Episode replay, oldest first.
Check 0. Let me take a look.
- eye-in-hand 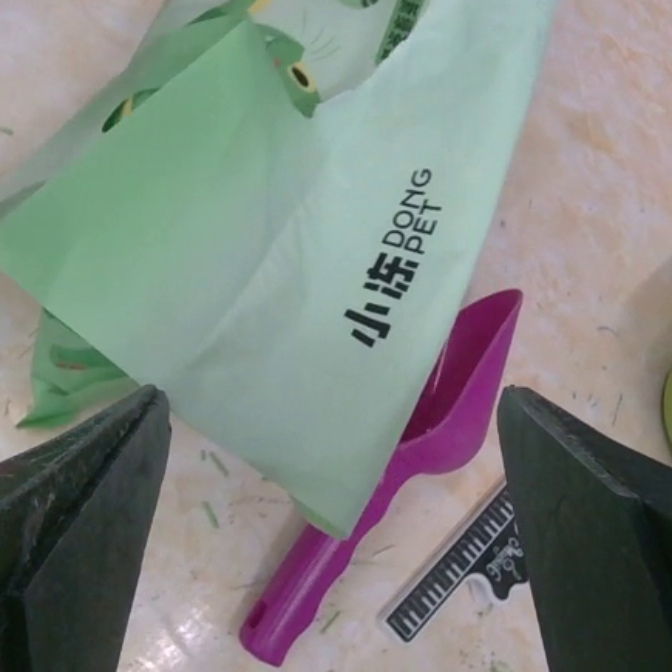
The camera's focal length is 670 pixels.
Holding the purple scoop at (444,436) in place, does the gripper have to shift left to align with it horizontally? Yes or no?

No.

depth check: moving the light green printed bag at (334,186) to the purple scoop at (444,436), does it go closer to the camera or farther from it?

farther

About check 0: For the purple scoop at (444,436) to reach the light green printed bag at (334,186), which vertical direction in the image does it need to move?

up

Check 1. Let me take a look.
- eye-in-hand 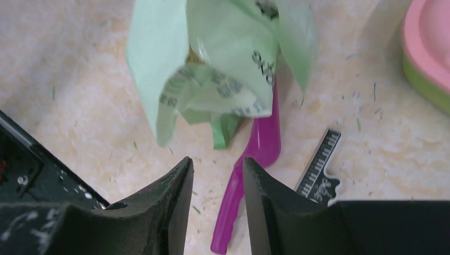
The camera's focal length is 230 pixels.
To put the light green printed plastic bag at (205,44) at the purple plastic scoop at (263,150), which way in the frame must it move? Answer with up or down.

down

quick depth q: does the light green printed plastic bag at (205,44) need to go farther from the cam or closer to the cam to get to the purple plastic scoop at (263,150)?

farther

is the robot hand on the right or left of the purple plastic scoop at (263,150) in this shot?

left

